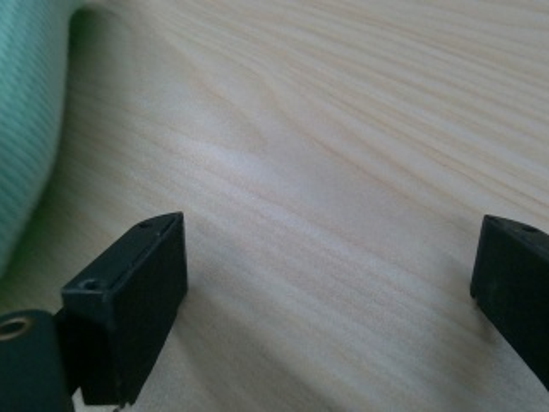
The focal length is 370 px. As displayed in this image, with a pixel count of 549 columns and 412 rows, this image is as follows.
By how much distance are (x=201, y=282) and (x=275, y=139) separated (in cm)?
5.4

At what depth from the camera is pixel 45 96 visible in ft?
0.33

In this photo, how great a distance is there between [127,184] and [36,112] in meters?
0.03

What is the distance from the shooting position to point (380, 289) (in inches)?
3.97

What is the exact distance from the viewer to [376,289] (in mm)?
101

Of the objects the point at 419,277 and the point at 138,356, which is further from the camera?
the point at 419,277

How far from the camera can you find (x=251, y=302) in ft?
0.33

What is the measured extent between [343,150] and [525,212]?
60mm

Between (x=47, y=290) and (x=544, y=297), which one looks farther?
(x=47, y=290)

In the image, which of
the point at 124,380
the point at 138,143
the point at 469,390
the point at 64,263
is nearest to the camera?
the point at 124,380

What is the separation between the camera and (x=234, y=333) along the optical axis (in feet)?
0.32

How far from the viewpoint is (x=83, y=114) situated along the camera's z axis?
13.6 centimetres

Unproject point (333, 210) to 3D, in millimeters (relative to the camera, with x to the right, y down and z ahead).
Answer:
(18, 1, 113)

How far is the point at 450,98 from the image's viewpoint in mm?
134

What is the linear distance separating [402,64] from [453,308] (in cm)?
9.5

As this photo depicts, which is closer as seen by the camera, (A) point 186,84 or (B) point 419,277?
(B) point 419,277

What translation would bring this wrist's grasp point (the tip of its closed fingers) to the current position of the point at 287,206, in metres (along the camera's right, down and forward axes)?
(-0.010, -0.006, 0.003)

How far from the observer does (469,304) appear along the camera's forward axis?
0.321 ft

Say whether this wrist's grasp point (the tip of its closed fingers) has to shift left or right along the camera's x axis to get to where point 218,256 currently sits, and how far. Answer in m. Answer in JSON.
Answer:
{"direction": "left", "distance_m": 0.030}

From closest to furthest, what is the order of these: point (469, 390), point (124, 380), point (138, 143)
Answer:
1. point (124, 380)
2. point (469, 390)
3. point (138, 143)

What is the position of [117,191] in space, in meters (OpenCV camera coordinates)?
(-0.049, -0.005, 0.119)

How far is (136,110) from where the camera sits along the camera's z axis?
13.6cm

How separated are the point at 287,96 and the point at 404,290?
0.08 metres

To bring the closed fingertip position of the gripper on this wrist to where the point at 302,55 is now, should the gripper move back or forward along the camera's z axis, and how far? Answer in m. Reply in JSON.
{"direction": "forward", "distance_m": 0.036}

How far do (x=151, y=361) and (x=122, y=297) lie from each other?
0.062ft

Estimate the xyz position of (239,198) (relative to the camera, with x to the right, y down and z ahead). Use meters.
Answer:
(-0.011, -0.002, 0.117)

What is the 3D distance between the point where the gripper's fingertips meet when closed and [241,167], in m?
0.03
